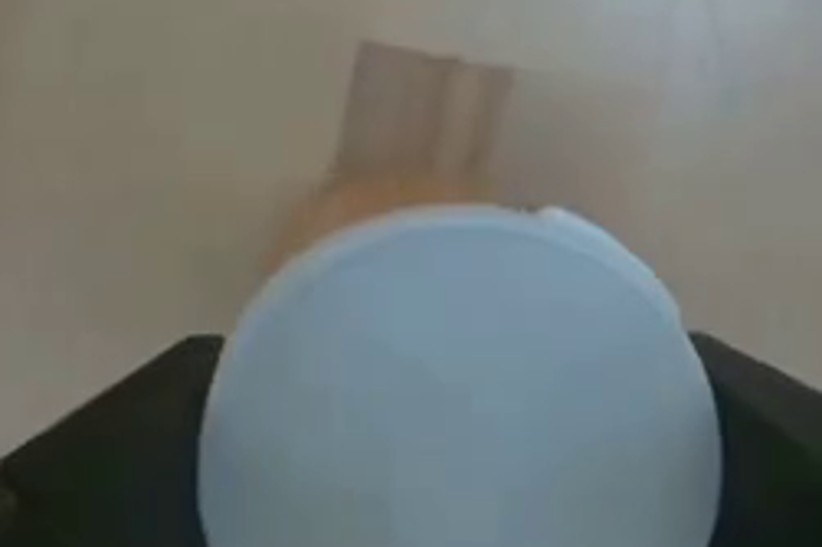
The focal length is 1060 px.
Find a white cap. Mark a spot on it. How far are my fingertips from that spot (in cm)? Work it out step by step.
Where the fingertips would meet: pixel (446, 374), depth ~ 10.9 cm
White cap: pixel (460, 486), depth ~ 8.8 cm
Ahead = object depth - fingertip depth = 8.8 - 10.9 = -2.1 cm
Right of the fingertips ~ -0.1 cm
Down from the fingertips ~ 0.6 cm
Total distance = sqrt(ahead**2 + right**2 + down**2) = sqrt((-2.1)**2 + (-0.1)**2 + 0.6**2) = 2.2 cm
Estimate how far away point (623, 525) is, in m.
0.088
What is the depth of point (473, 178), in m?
0.153
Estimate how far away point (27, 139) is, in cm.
15.0
